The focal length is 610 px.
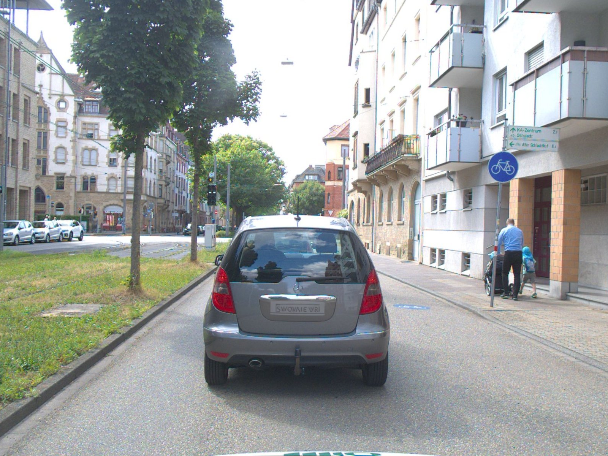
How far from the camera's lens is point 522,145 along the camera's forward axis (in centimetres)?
1224

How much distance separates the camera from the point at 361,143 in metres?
41.1

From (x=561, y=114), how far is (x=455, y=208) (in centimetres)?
1039

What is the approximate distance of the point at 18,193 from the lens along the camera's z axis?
153 feet

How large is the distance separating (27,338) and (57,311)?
3097mm

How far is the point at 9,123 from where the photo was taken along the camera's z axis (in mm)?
44976

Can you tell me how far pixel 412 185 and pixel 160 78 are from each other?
64.2ft

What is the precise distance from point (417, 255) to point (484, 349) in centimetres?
2098

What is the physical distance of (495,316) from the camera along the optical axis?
37.5 feet

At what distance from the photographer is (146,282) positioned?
14.6m

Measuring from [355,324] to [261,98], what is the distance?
16.1m

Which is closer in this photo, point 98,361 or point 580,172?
point 98,361

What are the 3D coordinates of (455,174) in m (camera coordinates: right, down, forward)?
(5.48, -1.82, 22.19)

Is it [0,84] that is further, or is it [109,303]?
[0,84]

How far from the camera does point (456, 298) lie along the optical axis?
14.0m

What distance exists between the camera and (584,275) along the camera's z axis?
1554cm

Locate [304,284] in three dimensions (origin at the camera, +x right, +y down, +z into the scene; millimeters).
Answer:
(9, 480, 5465)

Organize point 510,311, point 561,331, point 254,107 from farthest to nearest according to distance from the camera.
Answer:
point 254,107, point 510,311, point 561,331

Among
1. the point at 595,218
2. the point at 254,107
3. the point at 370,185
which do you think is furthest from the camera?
the point at 370,185

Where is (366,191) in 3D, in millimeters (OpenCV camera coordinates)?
(4421, -2466, 43588)

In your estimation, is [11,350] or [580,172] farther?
[580,172]

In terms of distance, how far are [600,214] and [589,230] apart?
647 millimetres

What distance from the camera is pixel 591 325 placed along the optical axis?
10.3 meters
